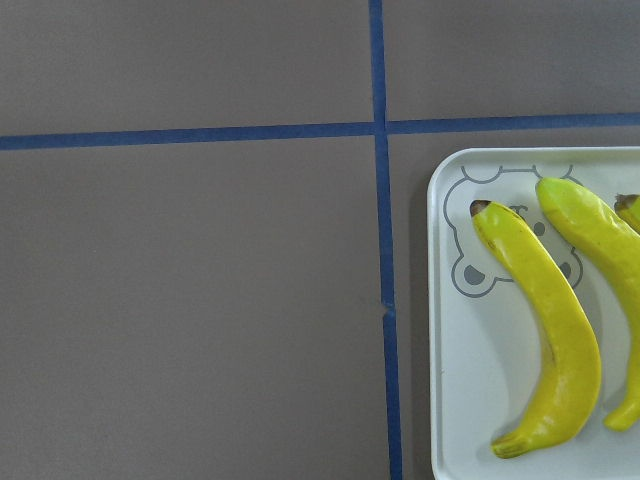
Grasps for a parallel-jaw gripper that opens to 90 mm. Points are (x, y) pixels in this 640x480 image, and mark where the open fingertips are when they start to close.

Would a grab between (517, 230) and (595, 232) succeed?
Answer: No

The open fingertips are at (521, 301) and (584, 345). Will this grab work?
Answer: No

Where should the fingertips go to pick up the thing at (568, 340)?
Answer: [[514, 328], [591, 318]]

